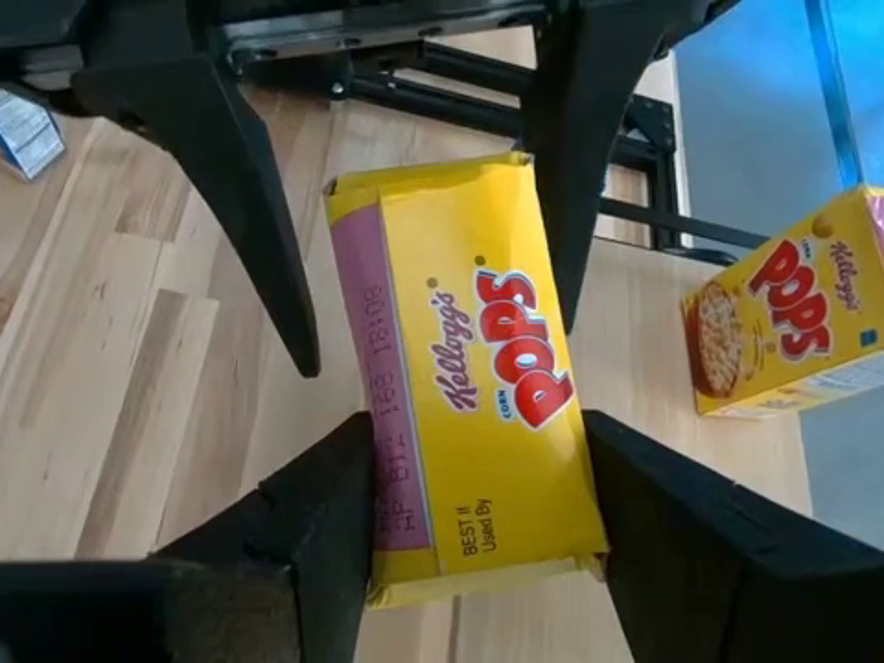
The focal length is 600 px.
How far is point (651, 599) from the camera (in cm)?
7.7
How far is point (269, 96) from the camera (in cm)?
52.5
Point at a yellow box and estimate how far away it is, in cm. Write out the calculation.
Position in the image: (842, 314)
Edge pixels: (798, 224), (847, 394)
Span in pixels = sqrt((847 - 798)**2 + (394 - 224)**2) = 177 px
Actual span ~ 8.1 cm
Depth = focal length * actual span / span in pixels = 600 * 8.1 / 177 = 27.5 cm
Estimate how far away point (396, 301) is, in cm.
9.4
